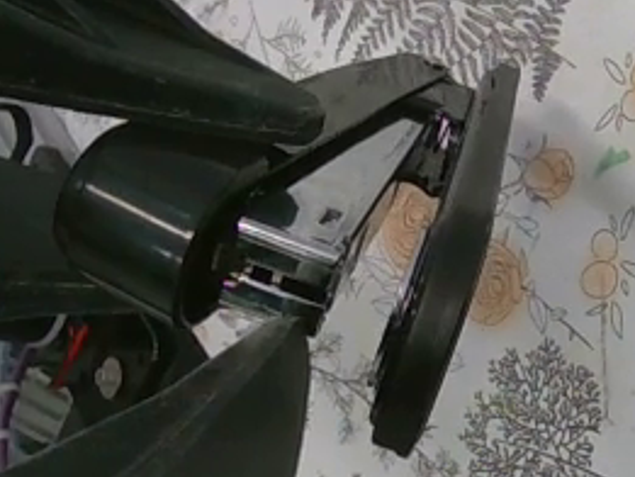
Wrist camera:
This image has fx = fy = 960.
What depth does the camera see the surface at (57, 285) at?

~16.5 centimeters

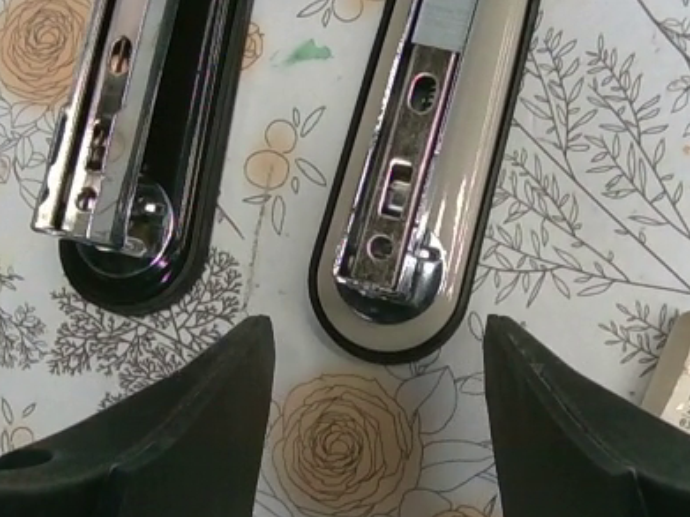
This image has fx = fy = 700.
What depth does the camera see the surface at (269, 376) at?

~14.3 centimeters

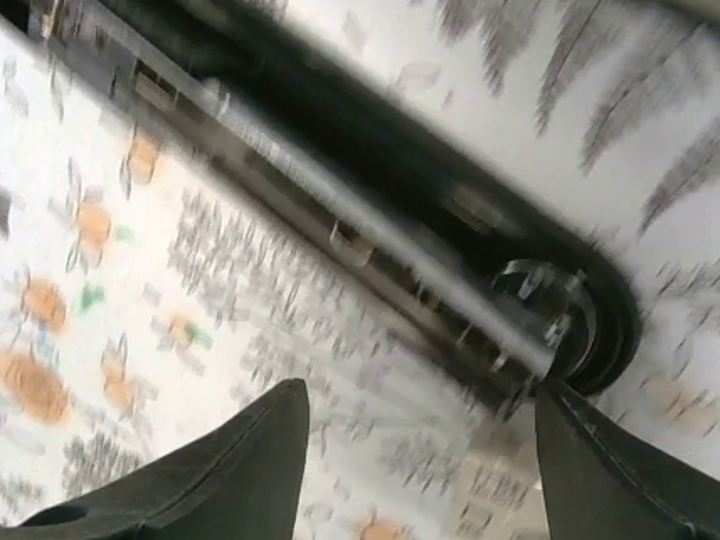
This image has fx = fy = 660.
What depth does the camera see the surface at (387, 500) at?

~19.5 centimeters

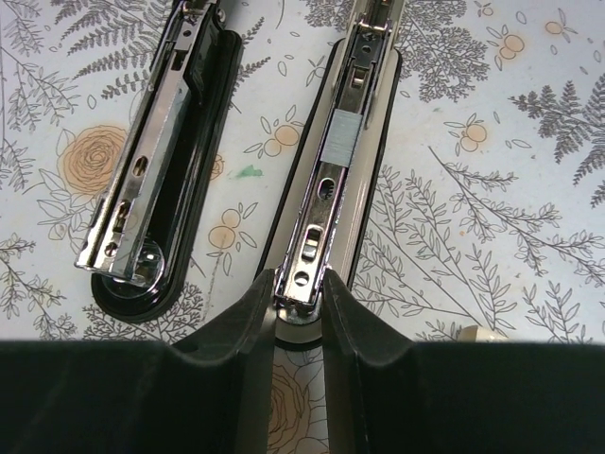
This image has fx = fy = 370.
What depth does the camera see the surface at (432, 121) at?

~18.6 centimeters

